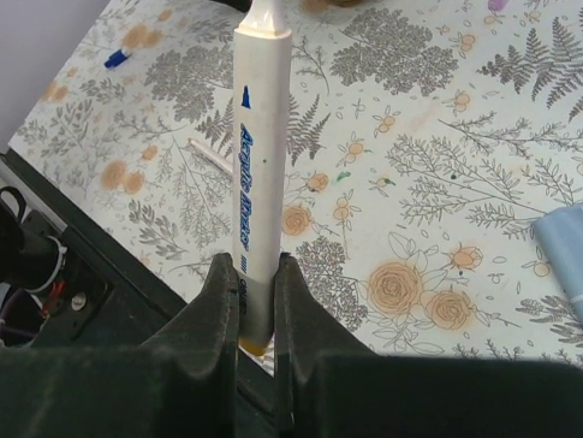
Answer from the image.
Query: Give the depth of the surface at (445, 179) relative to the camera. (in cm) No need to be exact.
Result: roughly 37 centimetres
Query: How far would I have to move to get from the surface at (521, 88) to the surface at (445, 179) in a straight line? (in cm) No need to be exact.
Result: roughly 9 centimetres
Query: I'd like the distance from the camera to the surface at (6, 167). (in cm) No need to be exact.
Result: roughly 66 centimetres
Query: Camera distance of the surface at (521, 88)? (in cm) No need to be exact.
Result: roughly 37 centimetres
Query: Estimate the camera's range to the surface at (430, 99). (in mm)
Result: roughly 402 millimetres
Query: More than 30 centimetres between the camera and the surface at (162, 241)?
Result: yes
